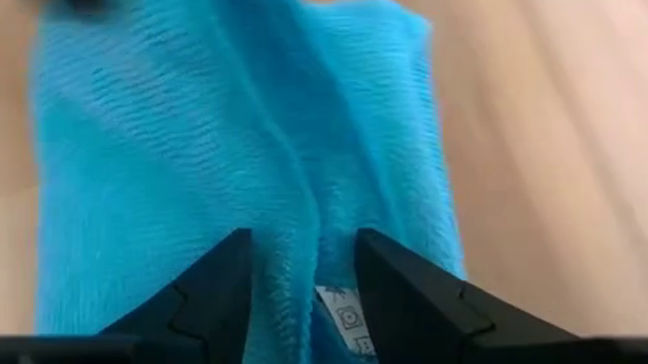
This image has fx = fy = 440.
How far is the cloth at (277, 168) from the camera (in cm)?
12.5
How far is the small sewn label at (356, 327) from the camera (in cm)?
10.9
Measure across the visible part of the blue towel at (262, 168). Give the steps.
Real size ≈ 11.5 cm
Endpoints: (40, 168), (446, 168)
Size in pixels = 446 - 40 = 406 px
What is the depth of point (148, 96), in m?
0.119
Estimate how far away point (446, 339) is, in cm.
6.4
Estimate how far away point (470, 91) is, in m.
0.135
